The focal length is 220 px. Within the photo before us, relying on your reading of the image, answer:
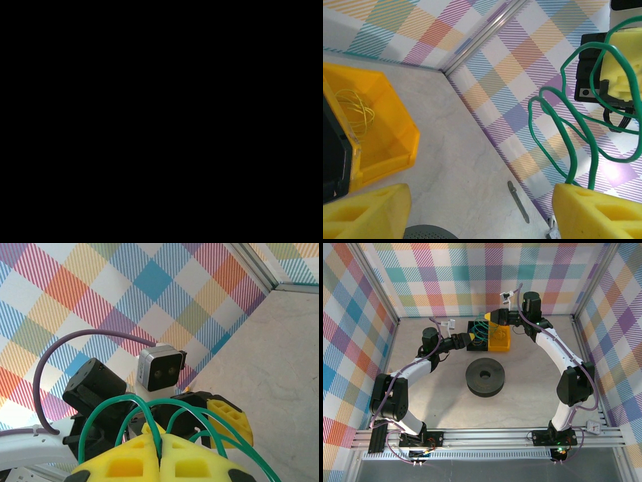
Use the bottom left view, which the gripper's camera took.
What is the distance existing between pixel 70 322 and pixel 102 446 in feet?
1.465

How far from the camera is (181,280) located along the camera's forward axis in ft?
2.218

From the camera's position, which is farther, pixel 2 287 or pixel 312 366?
pixel 2 287

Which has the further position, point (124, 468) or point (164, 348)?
point (164, 348)

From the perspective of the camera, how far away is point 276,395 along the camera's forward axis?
1.549 ft

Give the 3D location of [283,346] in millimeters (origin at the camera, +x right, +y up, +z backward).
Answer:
(295, 38, -534)

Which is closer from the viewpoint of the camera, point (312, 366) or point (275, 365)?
point (312, 366)

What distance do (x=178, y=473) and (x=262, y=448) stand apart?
429 mm

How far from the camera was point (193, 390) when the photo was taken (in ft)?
2.300

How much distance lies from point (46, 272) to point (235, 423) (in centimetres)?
60.7

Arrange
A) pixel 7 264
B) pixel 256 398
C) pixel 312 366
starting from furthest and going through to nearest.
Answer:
pixel 7 264 > pixel 256 398 > pixel 312 366

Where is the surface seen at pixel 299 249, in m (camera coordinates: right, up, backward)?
(0.328, 0.266, -0.525)

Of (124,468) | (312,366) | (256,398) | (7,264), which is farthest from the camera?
(7,264)

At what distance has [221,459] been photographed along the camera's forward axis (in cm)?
6.9

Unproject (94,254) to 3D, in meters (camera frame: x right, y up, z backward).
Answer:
(-0.176, 0.294, -0.598)

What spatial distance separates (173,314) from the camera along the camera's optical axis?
709mm

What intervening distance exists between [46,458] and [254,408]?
421 mm

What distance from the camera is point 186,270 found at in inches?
26.34

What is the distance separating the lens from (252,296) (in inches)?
29.49

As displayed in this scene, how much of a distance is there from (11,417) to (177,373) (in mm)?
706

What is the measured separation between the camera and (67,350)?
0.674 meters

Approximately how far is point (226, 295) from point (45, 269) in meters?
0.541

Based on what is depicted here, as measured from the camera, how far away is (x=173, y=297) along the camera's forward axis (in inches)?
27.13
